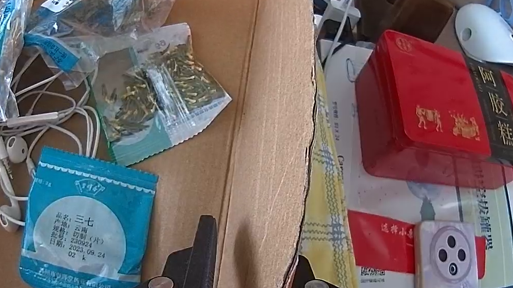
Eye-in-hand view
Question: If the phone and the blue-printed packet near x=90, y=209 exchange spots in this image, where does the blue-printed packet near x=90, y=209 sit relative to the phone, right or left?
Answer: Right.

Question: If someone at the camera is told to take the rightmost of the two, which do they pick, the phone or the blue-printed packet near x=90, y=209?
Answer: The phone.

